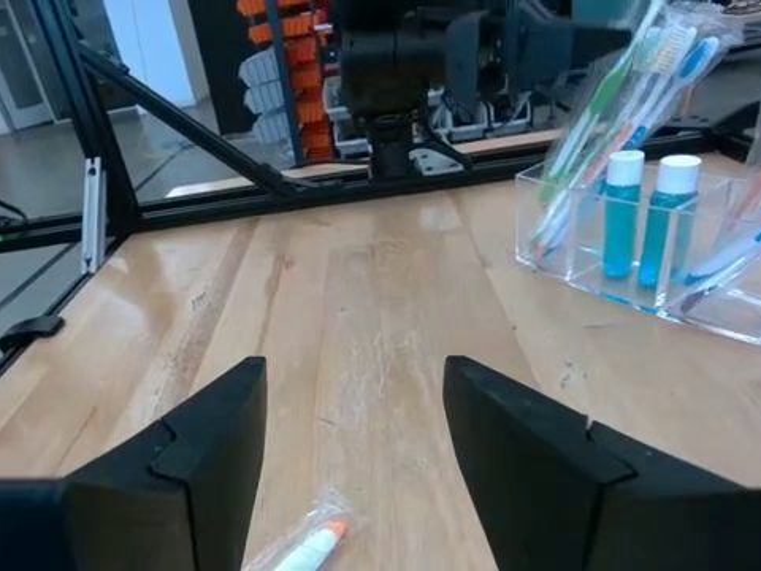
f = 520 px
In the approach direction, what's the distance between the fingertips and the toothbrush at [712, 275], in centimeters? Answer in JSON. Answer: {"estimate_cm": 21.3}
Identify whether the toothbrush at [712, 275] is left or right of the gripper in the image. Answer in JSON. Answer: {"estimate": "right"}
